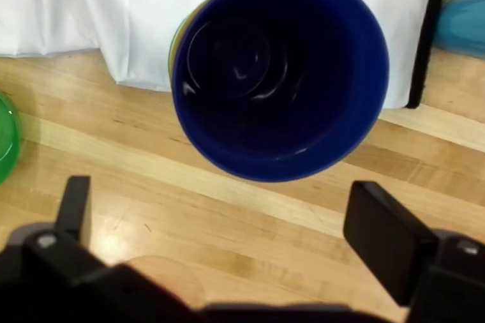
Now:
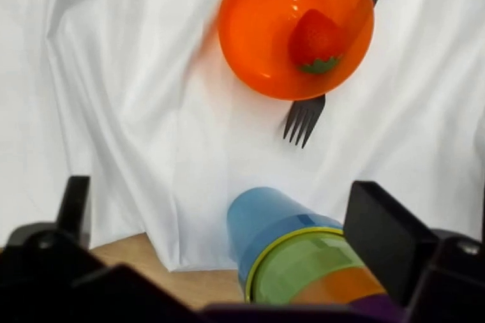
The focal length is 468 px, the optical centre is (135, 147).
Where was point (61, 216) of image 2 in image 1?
on the gripper
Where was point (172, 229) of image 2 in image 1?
[124, 43]
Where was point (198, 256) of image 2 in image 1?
[145, 72]
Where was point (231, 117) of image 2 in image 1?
out of view
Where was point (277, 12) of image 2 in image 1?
out of view
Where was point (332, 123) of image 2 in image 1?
out of view
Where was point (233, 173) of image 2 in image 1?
out of view
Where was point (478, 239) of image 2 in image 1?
[409, 77]
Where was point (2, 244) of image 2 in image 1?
out of view
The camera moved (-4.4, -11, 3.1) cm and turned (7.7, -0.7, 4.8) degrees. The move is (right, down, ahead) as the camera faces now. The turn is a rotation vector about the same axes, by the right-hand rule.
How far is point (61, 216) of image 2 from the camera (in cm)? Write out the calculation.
In image 1: it moves with the camera, so can't triangulate
Depth ≈ 12.8 cm
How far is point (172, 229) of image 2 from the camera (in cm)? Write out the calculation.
In image 1: (124, 43)
Lens distortion: small
With the camera's turn undone = (124, 43) rotated by (-7.7, 0.7, -4.8) degrees = (124, 108)
Shift in y = 108 - 229 = -121 px
Pixels from centre = 108 - 147 = -39 px
Depth = (focal length × move down - pixels from centre × move ahead) / shift = (468 × (-11) - (-39) × 3.1) / (-121) = (-5148 - (-120.9)) / (-121) = -5027.1 / (-121) = 41.5 cm
